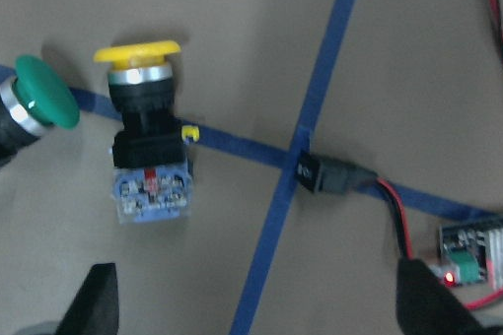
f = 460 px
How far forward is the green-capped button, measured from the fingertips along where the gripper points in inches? Roughly 1.6 inches ahead of the tips.
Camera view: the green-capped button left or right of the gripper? Left, no doubt.
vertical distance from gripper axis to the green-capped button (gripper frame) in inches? Move 2.4 inches up.
